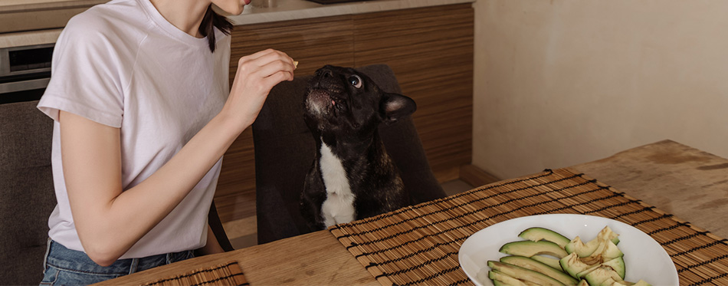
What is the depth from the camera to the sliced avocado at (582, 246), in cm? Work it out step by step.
Opposite edges: (565, 246), (598, 247)
Actual span across the view: about 4.4 cm
Apparent span = sqrt((598 - 565)^2 + (247 - 246)^2) = 33 px
Focal length: about 570 px
Distance = focal length * actual span / apparent span = 570 * 4.4 / 33 = 76.0 cm
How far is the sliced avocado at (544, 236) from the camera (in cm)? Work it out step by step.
Opposite edges: (521, 231), (570, 242)
Actual span across the view: about 6.9 cm
Apparent span = sqrt((570 - 521)^2 + (242 - 231)^2) = 50 px
Distance = focal length * actual span / apparent span = 570 * 6.9 / 50 = 78.7 cm
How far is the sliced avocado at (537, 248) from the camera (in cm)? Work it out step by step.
Opposite edges: (498, 250), (568, 253)
Actual span across the view: about 9.4 cm
Apparent span = sqrt((568 - 498)^2 + (253 - 250)^2) = 70 px
Distance = focal length * actual span / apparent span = 570 * 9.4 / 70 = 76.5 cm
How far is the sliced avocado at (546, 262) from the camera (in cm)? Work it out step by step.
Opposite edges: (530, 257), (562, 269)
Actual span across the view: about 4.5 cm
Apparent span = sqrt((562 - 530)^2 + (269 - 257)^2) = 34 px
Distance = focal length * actual span / apparent span = 570 * 4.5 / 34 = 75.4 cm
